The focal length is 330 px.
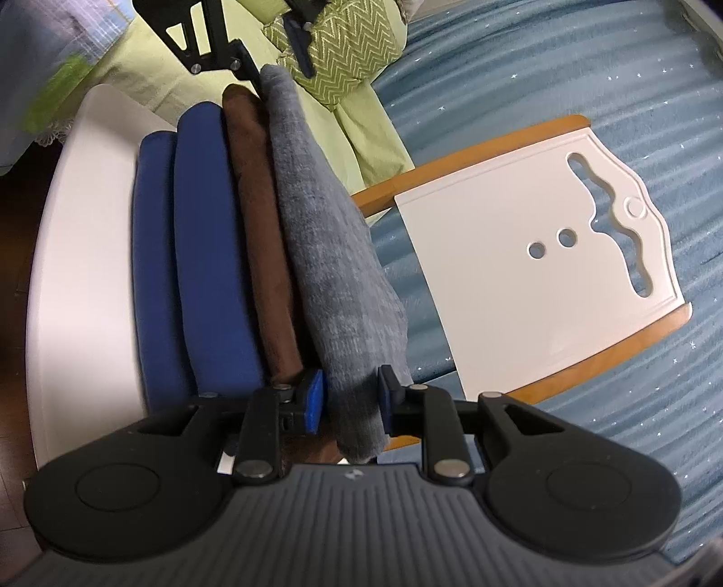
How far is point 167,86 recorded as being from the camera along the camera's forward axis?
0.385 m

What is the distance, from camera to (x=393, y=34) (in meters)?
0.894

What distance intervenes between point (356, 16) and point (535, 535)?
1.226 m

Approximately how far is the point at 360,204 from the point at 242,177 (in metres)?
0.338

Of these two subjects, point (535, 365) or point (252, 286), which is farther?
point (535, 365)

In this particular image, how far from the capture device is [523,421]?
74 mm

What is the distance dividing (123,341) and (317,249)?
0.484 ft

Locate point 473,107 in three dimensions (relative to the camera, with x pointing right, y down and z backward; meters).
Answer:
(0.499, -0.770, -1.143)

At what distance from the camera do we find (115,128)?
0.212 metres

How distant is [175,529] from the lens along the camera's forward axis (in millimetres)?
36

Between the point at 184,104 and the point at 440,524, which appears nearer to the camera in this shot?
the point at 440,524

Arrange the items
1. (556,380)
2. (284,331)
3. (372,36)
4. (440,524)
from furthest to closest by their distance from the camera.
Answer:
1. (372,36)
2. (556,380)
3. (284,331)
4. (440,524)

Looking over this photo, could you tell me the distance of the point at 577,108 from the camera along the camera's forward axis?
3.109 ft

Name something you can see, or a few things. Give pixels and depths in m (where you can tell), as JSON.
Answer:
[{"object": "white board", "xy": [533, 279], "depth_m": 0.379}, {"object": "brown cloth", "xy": [257, 234], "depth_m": 0.168}, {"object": "grey folded cloth", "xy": [325, 252]}, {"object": "white tray", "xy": [76, 252], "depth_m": 0.164}, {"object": "blue bedcover", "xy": [588, 90], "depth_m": 0.909}]

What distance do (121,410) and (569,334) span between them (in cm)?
44.9

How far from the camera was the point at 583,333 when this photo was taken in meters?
0.333

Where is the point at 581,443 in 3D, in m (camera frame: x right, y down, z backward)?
(0.051, 0.033, -0.054)

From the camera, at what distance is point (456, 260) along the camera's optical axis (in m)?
0.428
